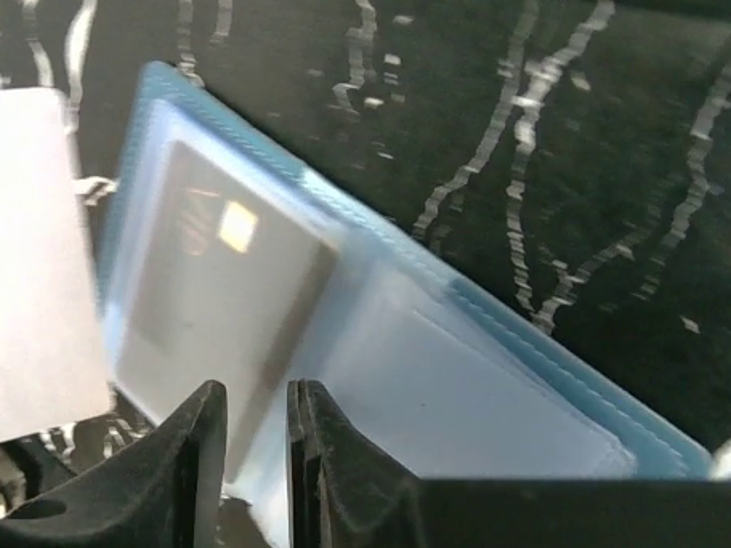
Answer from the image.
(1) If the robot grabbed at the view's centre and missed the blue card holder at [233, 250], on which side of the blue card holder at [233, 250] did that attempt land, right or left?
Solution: Right
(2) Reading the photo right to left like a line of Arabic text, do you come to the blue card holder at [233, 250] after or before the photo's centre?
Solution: After
